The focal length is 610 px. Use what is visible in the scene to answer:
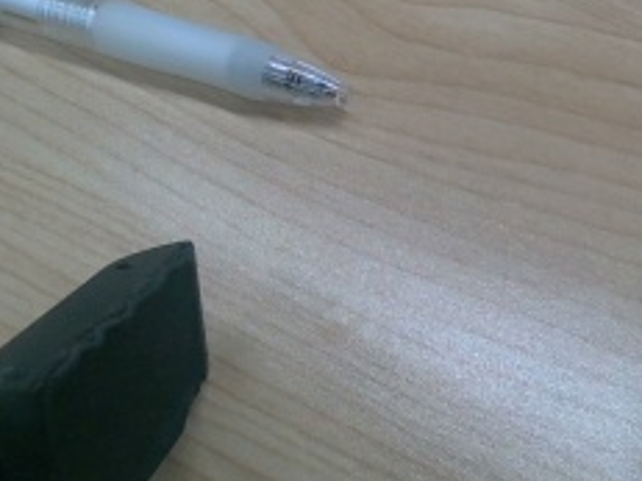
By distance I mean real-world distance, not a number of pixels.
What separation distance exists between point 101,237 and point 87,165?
0.057 ft

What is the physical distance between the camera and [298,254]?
0.112m

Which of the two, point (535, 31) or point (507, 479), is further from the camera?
point (535, 31)

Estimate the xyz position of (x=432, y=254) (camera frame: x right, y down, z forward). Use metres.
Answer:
(0.020, 0.003, 0.108)

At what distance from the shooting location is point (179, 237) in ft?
0.389

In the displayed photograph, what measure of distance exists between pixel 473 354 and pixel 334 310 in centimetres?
2.5

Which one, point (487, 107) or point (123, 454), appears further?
point (487, 107)

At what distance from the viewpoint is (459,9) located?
0.133 m

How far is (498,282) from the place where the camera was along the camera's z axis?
0.341 ft

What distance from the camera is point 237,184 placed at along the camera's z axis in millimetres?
121

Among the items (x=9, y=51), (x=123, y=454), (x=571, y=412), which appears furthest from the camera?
(x=9, y=51)

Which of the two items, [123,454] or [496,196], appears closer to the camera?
[123,454]

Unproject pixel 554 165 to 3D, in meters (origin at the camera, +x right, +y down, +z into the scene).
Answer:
(0.045, -0.015, 0.112)

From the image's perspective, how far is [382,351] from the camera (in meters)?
0.102

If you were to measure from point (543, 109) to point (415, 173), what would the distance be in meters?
0.030

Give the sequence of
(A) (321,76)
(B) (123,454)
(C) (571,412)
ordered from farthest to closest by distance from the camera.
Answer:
1. (A) (321,76)
2. (C) (571,412)
3. (B) (123,454)

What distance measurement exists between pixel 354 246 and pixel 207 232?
28 mm

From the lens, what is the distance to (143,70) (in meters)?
0.137

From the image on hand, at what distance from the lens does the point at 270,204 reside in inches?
4.64

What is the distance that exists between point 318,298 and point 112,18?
0.243 feet

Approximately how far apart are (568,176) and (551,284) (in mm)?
23

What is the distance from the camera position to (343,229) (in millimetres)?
113

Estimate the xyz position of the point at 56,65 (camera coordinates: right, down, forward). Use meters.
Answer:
(-0.056, -0.038, 0.142)
